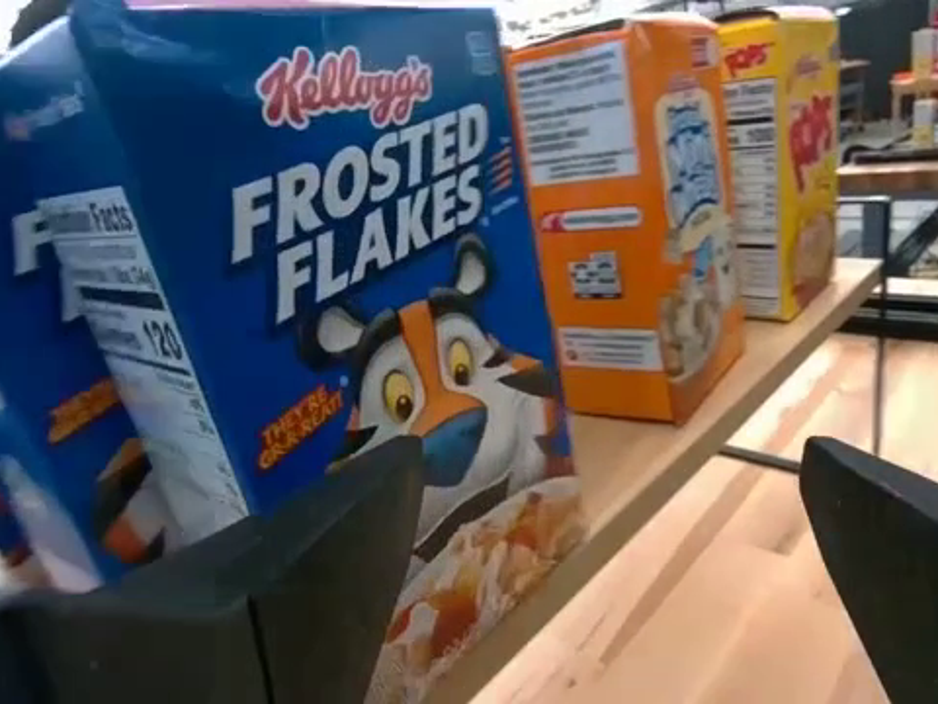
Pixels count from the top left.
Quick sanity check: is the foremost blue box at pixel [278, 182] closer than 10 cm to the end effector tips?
Yes.
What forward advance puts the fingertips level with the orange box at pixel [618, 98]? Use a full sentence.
Along the tool axis, the orange box at pixel [618, 98] sits beyond the tool tip by 9.2 cm.
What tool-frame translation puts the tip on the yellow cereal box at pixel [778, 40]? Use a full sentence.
In the tool frame, the yellow cereal box at pixel [778, 40] is offset from the fingertips by 7.1 cm right, 8.7 cm up and 16.9 cm forward.
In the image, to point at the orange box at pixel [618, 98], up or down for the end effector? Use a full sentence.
Aiming the end effector at the orange box at pixel [618, 98] requires, in the camera image, a move up.
